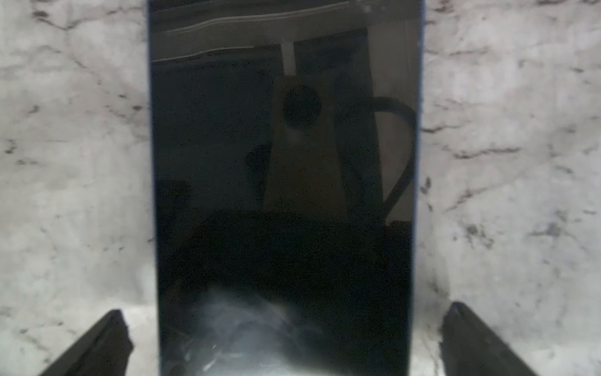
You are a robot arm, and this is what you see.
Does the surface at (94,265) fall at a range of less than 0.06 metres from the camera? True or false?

false

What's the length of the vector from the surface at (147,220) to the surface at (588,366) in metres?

0.134 metres

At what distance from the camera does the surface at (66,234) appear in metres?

Estimated at 0.102 metres.

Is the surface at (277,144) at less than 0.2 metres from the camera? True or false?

true

